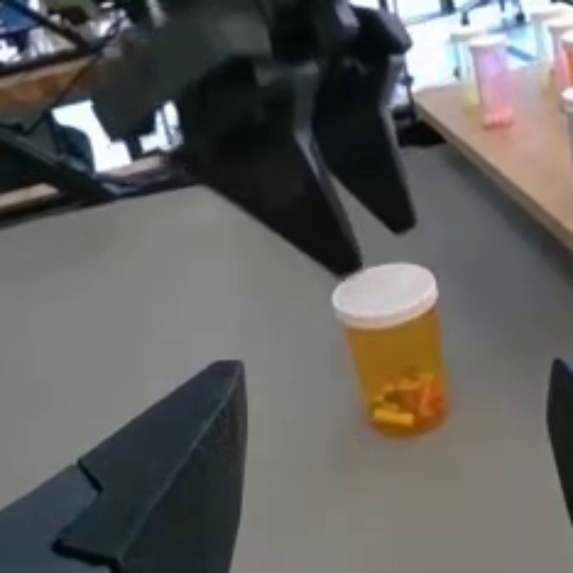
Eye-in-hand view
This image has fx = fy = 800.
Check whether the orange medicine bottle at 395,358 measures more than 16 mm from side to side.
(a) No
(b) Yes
(b) Yes
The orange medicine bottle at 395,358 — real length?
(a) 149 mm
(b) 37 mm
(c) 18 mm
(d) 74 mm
(d) 74 mm
